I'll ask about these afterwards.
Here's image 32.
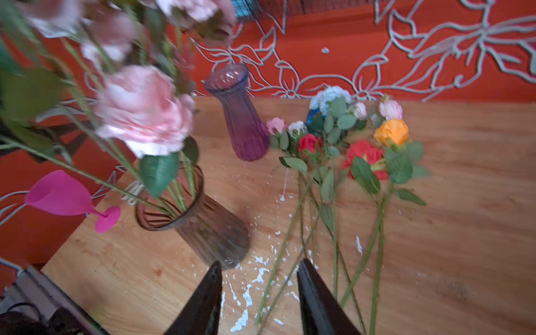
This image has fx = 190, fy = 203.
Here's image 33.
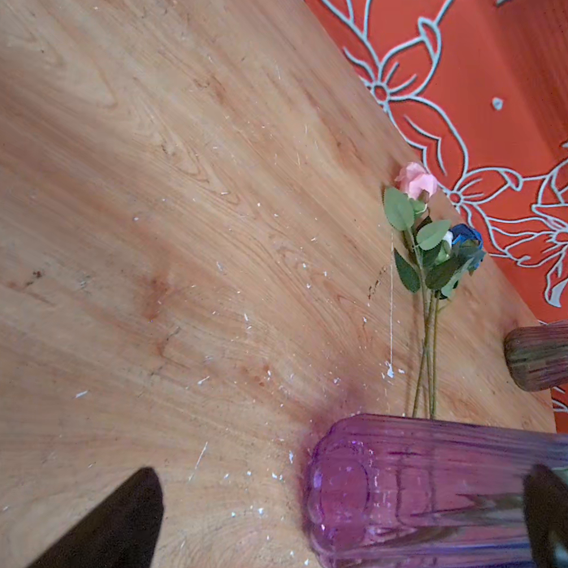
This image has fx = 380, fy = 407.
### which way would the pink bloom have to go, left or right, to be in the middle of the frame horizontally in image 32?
right

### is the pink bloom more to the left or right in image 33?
right

